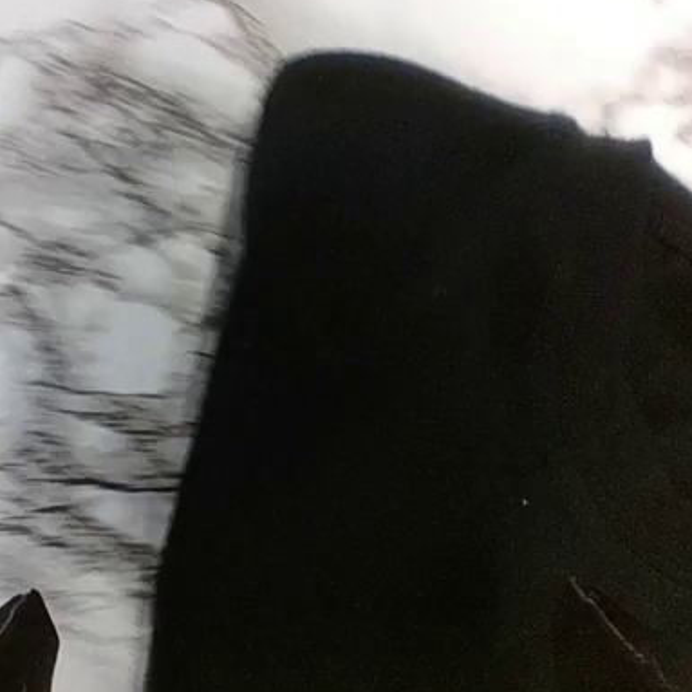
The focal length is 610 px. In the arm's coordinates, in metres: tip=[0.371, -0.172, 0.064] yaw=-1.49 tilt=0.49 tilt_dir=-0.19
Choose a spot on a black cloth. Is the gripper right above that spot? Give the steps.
Black cloth: at (486, 396)
Where the gripper would land: (280, 559)
Gap right in the picture ≈ 0.048 m
Gap up in the picture ≈ 0.036 m
Picture right, in the arm's axes = (cos(yaw), sin(yaw)) = (cos(-1.49), sin(-1.49)) = (0.081, -0.997)
Picture up, in the arm's axes = (-sin(yaw), cos(yaw)) = (0.997, 0.081)
Move = gap right * picture right + gap up * picture up = 0.048 * (0.081, -0.997) + 0.036 * (0.997, 0.081) = (0.040, -0.045) m
New position = tip + move = (0.371, -0.172) + (0.040, -0.045) = (0.411, -0.217) m
Length of the move = sqrt(0.040^2 + (-0.045)^2) = 0.060 m
Lined up (within 0.02 m)? 0.060 >= 0.02, so no
